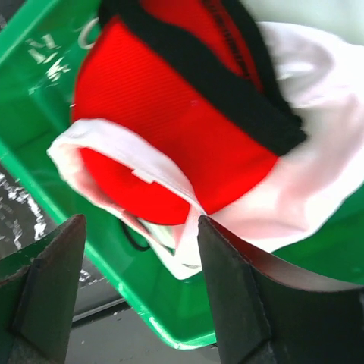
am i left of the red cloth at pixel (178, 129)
yes
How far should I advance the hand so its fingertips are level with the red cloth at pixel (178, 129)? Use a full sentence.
To be level with the red cloth at pixel (178, 129), the gripper must still advance 42 mm.
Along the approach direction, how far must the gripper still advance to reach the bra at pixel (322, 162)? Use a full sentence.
In the gripper's forward direction, the gap from the tips to the bra at pixel (322, 162) measures 21 mm.
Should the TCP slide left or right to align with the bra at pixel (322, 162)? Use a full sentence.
With respect to the fingers, the bra at pixel (322, 162) is located on the right.
